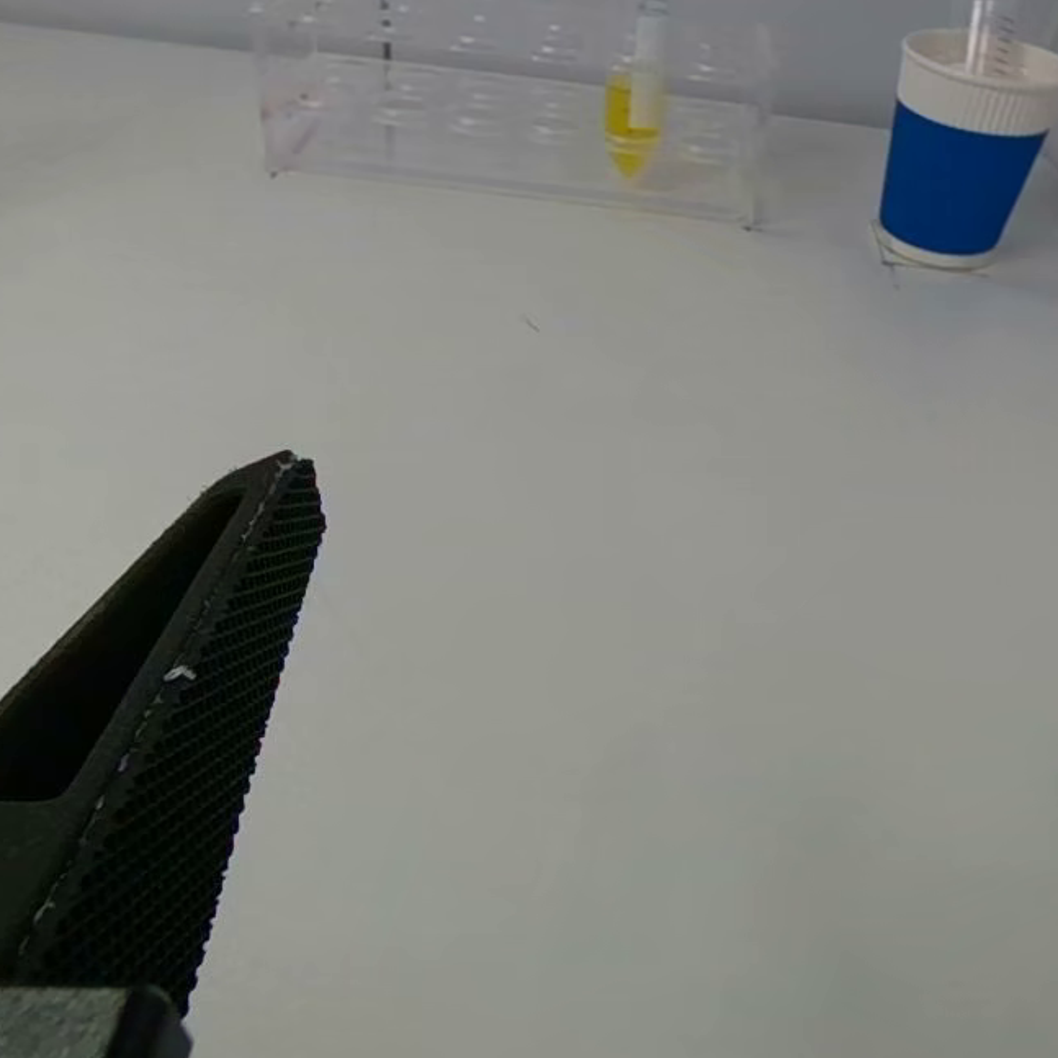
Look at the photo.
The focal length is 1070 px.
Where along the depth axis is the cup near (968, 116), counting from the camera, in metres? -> ~0.456 m.
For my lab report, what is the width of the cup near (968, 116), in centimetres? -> ~6.2 cm.
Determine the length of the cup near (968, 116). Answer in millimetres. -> ~89 mm.
